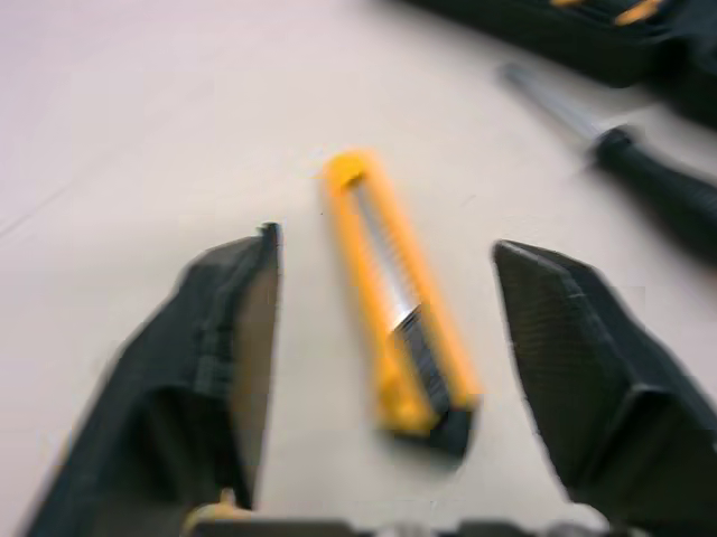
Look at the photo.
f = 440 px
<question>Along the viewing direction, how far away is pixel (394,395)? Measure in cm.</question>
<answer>15.9 centimetres.</answer>
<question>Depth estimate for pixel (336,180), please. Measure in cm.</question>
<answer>22.2 centimetres.</answer>
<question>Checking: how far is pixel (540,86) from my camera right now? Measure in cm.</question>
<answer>24.8 centimetres.</answer>
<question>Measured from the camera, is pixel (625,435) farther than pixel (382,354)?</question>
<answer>No.</answer>
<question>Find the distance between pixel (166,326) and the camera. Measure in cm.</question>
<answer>6.3 centimetres.</answer>
